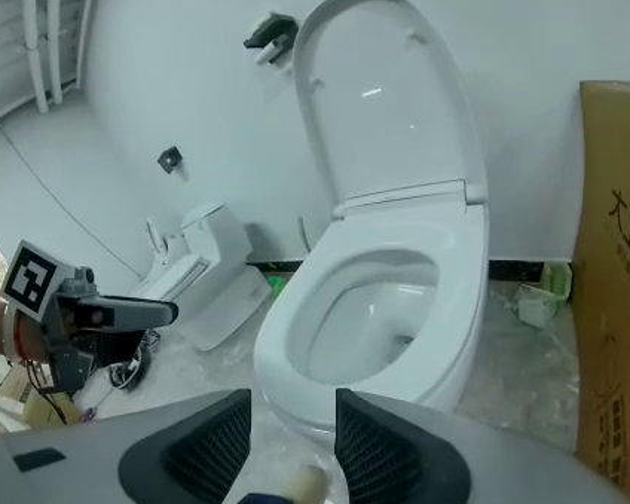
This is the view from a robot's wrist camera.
Need the closer of the surface at (443,139) and the surface at (427,359) to the camera. -> The surface at (427,359).
So how far is the surface at (404,364) from the surface at (443,139), in centimeters? -> 45.8 cm.
Please tell me whether the surface at (404,364) or the surface at (262,299) is farther from the camera. -> The surface at (262,299).
Tell me by how much the surface at (345,336) is farther from the camera than the surface at (269,356). [centimeters] -> 21.2 cm.
the depth at the surface at (320,320), in centimeters? -> 47.4 cm.
